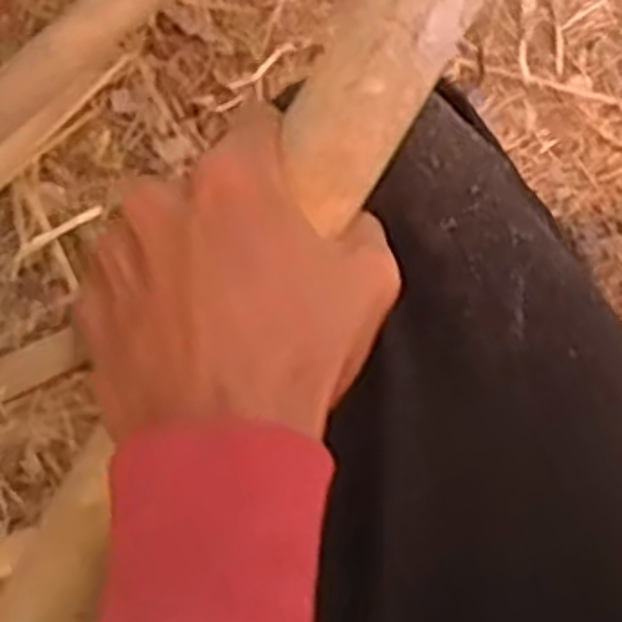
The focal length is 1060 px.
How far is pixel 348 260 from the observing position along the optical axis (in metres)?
0.33

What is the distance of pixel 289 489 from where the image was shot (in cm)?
28.7

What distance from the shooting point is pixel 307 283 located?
1.064ft

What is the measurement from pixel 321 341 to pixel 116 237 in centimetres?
7.1

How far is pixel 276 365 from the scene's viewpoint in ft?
1.02

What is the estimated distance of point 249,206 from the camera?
322mm

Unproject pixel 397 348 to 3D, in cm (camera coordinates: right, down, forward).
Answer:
(3.0, 1.3, 36.3)

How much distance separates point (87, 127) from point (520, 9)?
32.4 centimetres

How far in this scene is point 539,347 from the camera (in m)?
0.36

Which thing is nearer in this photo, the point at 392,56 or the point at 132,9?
the point at 392,56

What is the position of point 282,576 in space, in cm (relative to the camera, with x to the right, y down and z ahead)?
(-0.7, 6.6, 27.4)

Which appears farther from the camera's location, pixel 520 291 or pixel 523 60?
pixel 523 60

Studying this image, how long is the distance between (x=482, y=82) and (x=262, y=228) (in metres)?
0.47

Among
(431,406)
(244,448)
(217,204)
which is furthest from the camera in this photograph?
(431,406)

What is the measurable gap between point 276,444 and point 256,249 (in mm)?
62

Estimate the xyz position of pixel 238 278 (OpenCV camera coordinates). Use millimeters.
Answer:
(-21, -10, 316)

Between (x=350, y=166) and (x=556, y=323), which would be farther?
(x=556, y=323)

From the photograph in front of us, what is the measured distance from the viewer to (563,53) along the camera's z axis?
2.460 ft

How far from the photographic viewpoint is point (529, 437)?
362mm

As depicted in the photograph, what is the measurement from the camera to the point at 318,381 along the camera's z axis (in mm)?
313

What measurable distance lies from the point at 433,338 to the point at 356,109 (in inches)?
3.33

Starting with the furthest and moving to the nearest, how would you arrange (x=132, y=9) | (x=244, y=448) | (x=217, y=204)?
(x=132, y=9) → (x=217, y=204) → (x=244, y=448)

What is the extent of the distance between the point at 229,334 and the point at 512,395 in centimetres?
10.8
